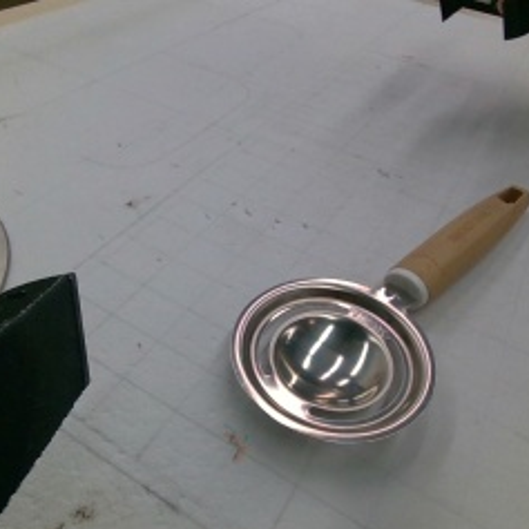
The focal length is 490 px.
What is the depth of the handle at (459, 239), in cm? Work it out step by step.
Physical span ≈ 2.1 cm
Edges: (446, 224), (477, 260)
Span in the image = √((477 - 446)² + (260 - 224)²) = 48 px
Depth = focal length · physical span / span in the image = 490 · 2.1 / 48 = 21.4 cm
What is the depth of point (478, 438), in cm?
17.1
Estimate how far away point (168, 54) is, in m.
0.39
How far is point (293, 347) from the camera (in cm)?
18.1
